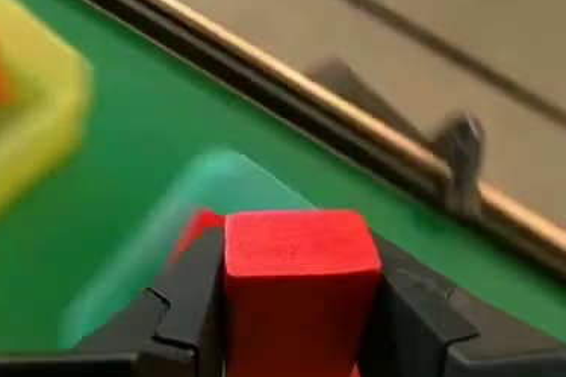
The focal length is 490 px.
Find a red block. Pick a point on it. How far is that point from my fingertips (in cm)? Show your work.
Where the fingertips would meet: pixel (296, 247), depth ~ 10.9 cm
Red block: pixel (300, 252), depth ~ 8.3 cm
Ahead = object depth - fingertip depth = 8.3 - 10.9 = -2.6 cm
Right of the fingertips ~ -0.2 cm
Down from the fingertips ~ -0.4 cm
Straight-line distance = sqrt(ahead**2 + right**2 + down**2) = sqrt((-2.6)**2 + (-0.2)**2 + (-0.4)**2) = 2.6 cm
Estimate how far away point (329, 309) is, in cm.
8.4
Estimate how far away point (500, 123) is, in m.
1.612
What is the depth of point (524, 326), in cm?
6.4
